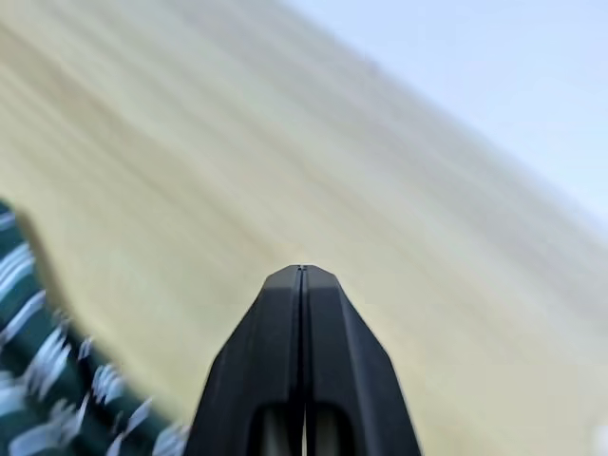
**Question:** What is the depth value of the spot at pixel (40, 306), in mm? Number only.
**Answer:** 136

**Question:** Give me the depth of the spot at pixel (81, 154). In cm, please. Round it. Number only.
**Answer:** 20

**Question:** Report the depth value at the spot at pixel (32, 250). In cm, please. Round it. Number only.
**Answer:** 15

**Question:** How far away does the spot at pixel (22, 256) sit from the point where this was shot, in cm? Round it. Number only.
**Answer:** 14

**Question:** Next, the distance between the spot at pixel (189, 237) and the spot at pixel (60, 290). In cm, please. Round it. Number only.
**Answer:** 7

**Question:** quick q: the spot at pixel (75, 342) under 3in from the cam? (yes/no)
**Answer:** No

